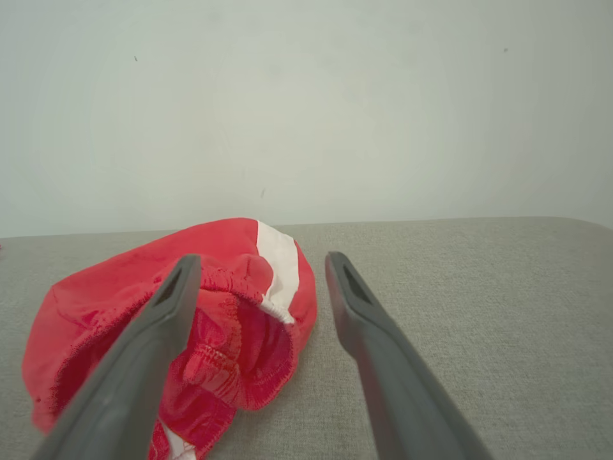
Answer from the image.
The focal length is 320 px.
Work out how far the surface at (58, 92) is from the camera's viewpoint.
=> about 53.2cm
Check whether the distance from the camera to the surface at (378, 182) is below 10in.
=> no
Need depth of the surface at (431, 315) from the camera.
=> about 25.7cm
